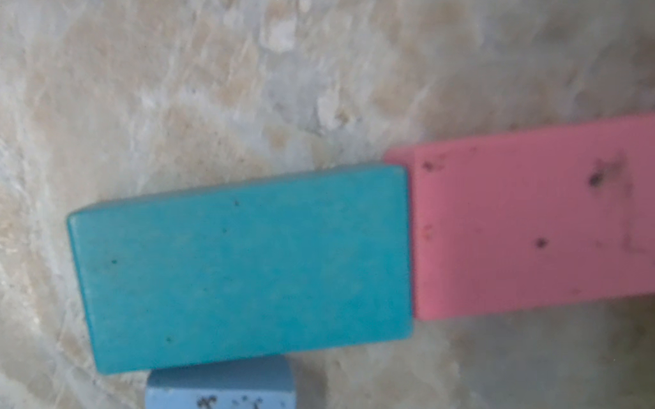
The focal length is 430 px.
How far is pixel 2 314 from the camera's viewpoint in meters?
0.08

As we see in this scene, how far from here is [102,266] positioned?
0.07 m

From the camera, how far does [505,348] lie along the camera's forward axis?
0.344ft

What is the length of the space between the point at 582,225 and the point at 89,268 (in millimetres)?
86

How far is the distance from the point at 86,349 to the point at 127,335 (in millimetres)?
23

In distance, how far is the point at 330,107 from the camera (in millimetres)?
89

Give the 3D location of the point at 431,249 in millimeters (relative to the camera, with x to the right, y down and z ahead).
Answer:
(17, 8, 81)

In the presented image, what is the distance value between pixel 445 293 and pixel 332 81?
0.04 meters

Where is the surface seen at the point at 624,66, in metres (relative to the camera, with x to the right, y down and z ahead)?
(0.054, -0.023, 0.100)

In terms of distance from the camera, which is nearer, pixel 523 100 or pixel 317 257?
pixel 317 257

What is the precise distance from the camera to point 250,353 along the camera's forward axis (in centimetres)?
7.6

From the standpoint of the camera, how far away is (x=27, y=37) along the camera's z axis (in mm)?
74

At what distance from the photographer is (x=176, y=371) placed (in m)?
0.08

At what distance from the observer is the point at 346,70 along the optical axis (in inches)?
3.50

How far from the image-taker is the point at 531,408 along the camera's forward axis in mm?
108

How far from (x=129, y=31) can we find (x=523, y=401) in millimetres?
113

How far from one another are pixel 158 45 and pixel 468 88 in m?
0.06

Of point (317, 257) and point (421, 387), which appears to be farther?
point (421, 387)

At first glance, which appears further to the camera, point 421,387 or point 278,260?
point 421,387

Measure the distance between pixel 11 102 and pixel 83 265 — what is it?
0.116 ft

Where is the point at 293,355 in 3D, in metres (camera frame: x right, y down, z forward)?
(-0.008, 0.032, 0.095)
